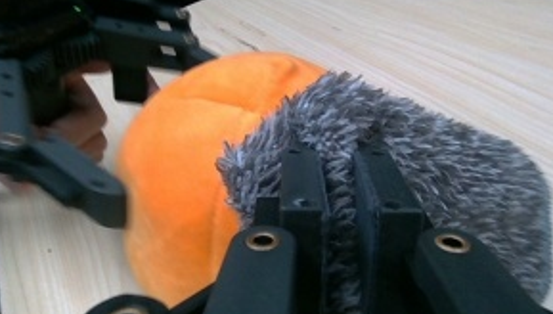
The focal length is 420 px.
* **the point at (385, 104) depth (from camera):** 4.7 in
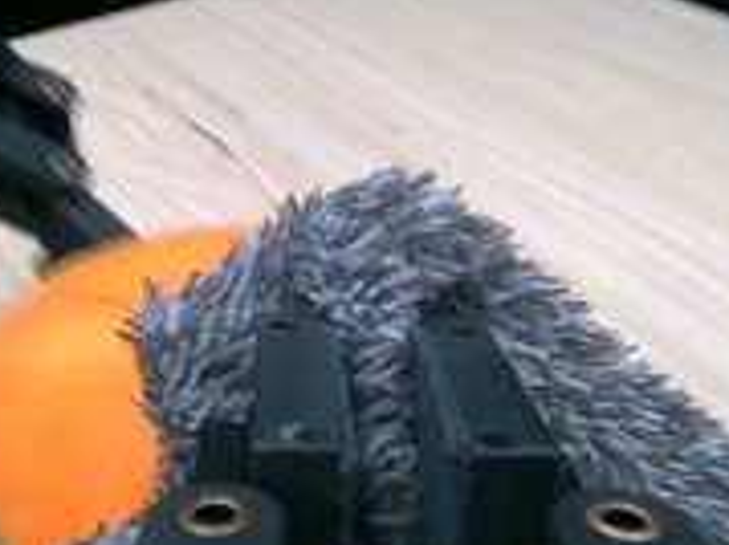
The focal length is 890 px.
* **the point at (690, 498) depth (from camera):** 4.2 in
